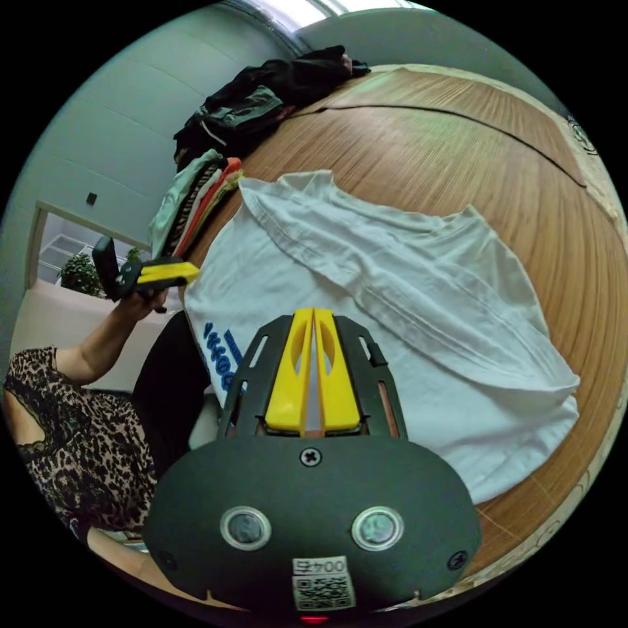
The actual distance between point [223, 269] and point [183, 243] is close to 0.282 m.
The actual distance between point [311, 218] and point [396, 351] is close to 0.222 m.
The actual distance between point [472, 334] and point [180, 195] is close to 0.700 m.
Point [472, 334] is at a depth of 0.135 m.
